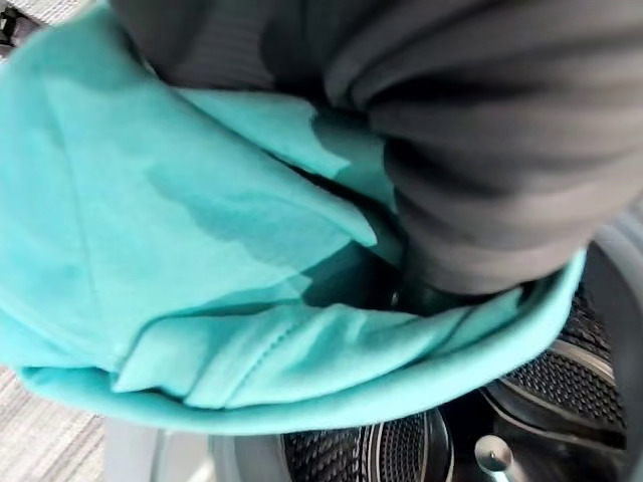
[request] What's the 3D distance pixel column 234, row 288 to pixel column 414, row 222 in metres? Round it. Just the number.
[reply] 0.05
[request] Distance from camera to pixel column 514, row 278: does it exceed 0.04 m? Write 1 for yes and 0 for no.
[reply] 1
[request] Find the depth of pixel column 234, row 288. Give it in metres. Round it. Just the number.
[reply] 0.08
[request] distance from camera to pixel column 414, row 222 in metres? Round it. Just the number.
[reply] 0.06
